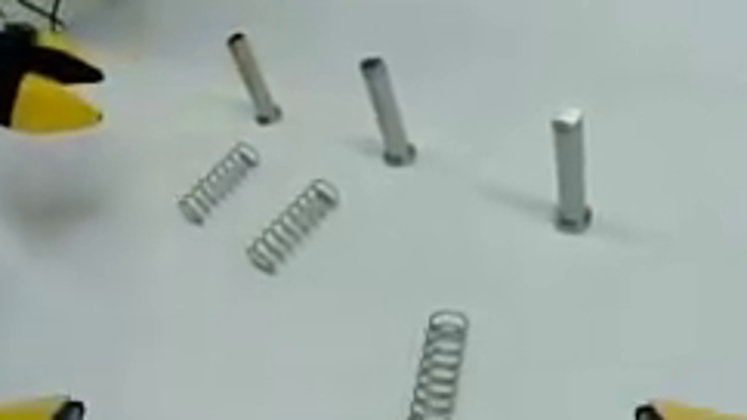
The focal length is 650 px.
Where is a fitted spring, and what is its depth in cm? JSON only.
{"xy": [276, 242], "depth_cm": 31.3}
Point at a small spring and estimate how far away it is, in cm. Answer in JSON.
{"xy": [242, 162], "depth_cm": 37.2}
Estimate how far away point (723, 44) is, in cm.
33.3
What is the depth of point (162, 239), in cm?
34.0
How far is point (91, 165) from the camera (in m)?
0.420
